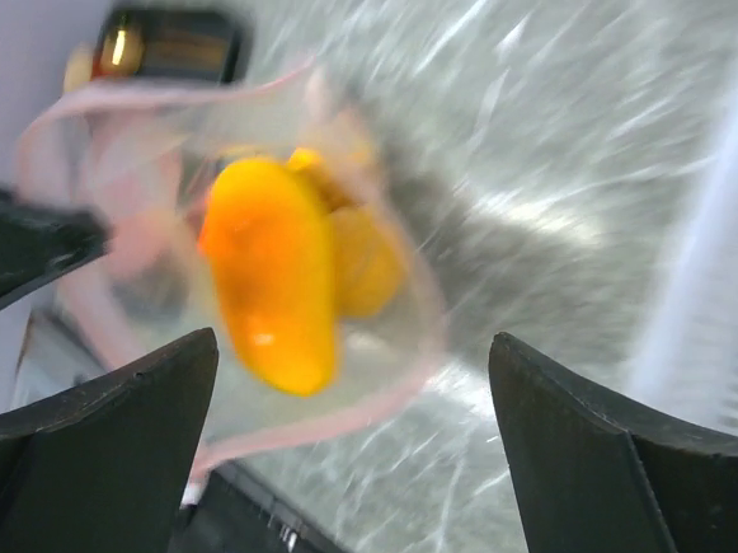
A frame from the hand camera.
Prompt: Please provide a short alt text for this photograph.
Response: Blurry wrist-camera view of gripper fingers above a tabletop

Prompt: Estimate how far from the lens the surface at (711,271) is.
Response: 288 millimeters

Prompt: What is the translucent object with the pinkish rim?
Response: It appears to be an open translucent bag or pouch.

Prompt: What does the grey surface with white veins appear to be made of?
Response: It appears to be made of marble or a marble-patterned material.

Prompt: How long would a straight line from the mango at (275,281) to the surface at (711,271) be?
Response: 250 millimeters

